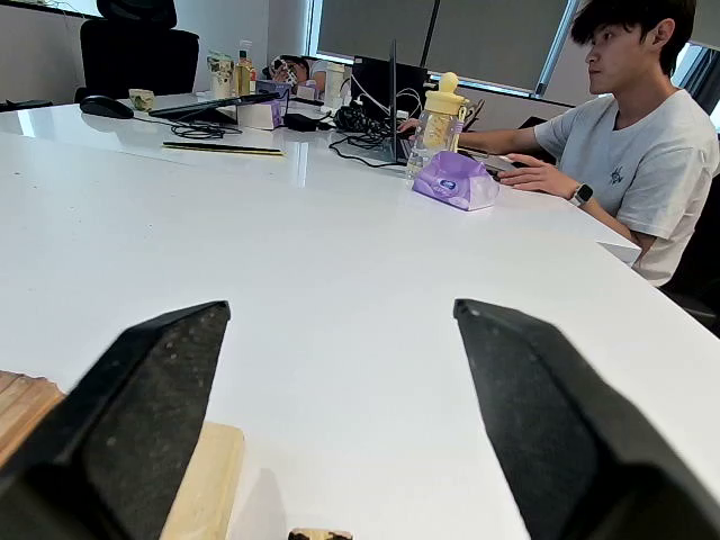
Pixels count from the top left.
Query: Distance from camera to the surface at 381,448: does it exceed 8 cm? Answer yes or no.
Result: Yes.
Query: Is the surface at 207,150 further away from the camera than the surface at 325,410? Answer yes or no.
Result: Yes.
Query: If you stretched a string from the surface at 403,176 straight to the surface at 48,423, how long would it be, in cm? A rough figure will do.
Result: 72 cm.
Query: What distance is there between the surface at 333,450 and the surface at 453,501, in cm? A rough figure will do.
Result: 6 cm.
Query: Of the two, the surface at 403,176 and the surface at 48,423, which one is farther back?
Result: The surface at 403,176.
